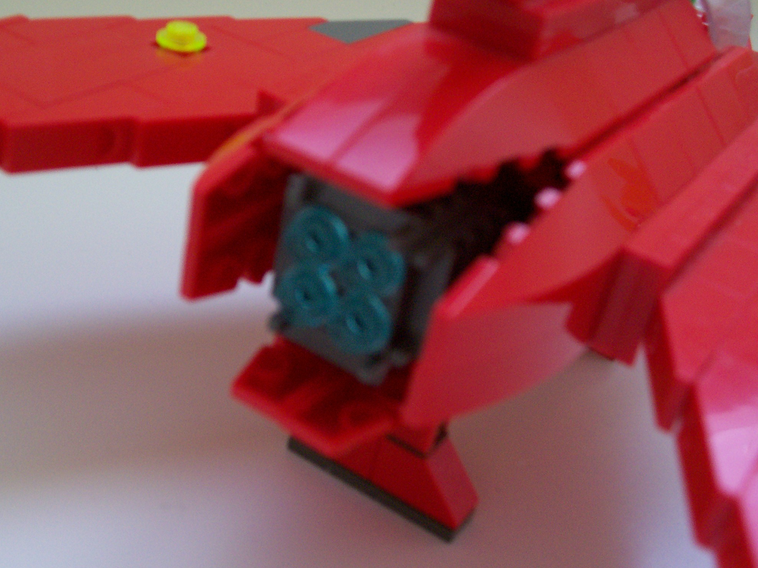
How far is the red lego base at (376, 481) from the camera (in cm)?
17.7
